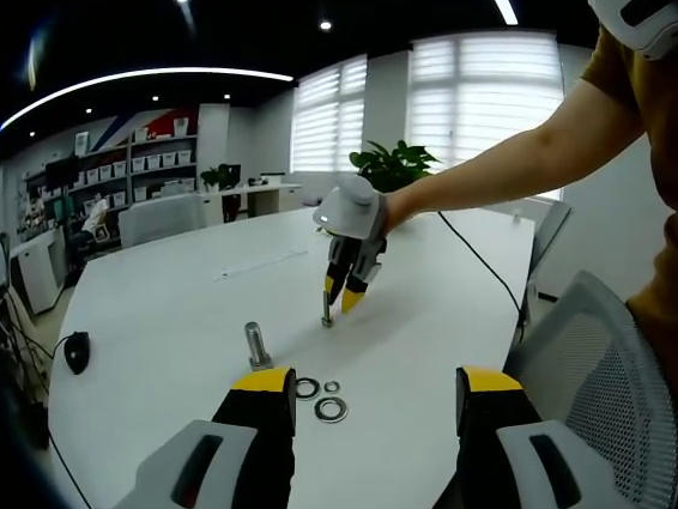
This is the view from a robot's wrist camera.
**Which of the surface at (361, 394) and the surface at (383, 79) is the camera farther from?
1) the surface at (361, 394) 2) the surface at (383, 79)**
2)

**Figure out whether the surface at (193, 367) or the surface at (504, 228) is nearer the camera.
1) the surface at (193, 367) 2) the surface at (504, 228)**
1)

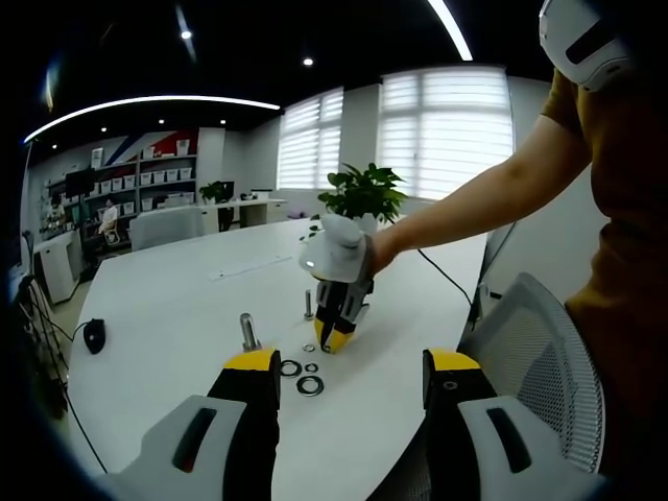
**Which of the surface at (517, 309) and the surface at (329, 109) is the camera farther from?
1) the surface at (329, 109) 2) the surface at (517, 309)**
1)

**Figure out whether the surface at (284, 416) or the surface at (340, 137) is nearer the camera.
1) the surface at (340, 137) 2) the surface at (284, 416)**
2)

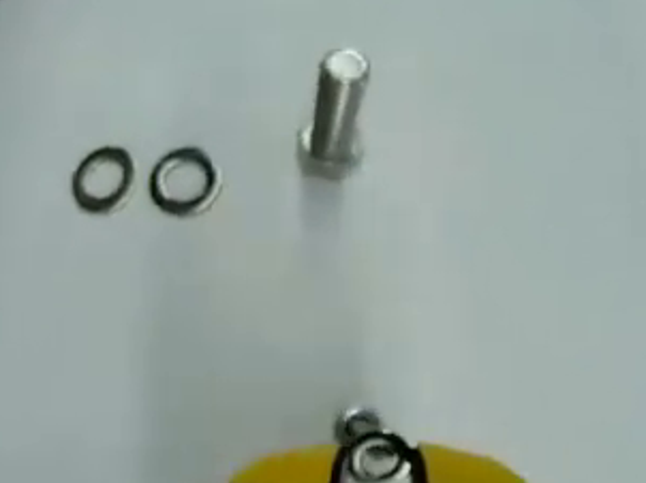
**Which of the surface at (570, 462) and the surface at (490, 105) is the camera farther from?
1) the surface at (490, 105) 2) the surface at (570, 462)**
1)

